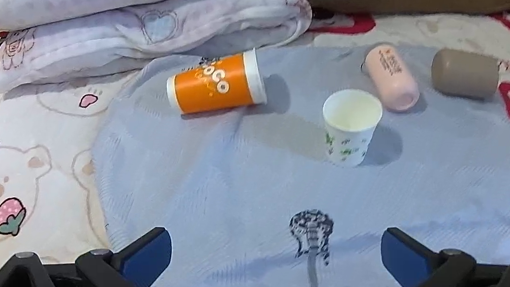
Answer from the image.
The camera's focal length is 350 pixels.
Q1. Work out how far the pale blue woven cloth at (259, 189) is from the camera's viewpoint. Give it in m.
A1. 0.422 metres

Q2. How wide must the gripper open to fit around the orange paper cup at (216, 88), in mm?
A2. 70 millimetres

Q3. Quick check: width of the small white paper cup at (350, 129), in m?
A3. 0.062 metres

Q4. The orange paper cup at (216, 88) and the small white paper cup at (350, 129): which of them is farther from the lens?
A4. the orange paper cup

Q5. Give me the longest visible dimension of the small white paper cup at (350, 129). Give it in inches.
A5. 3.8 inches

